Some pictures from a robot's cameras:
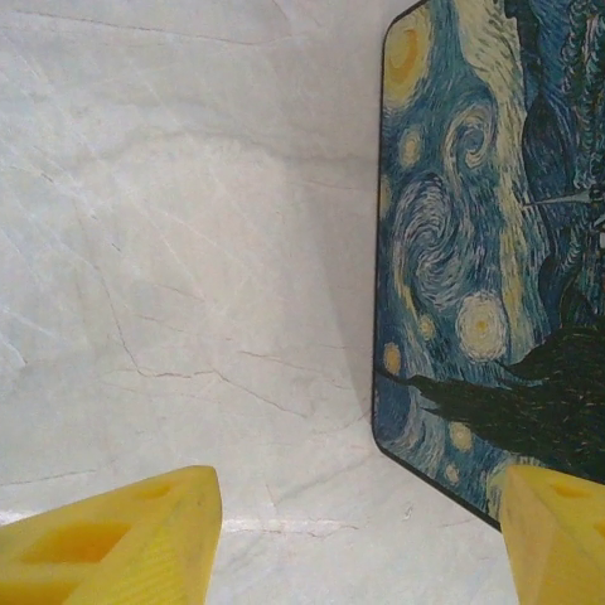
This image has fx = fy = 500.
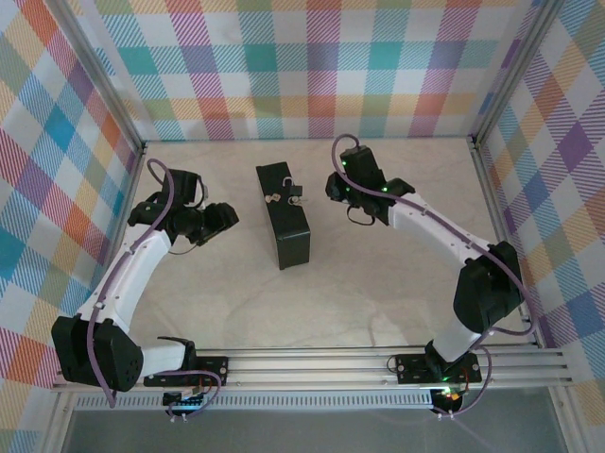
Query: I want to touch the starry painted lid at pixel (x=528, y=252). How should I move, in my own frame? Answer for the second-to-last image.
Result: Right by 2.6 inches, up by 0.3 inches, forward by 4.3 inches.
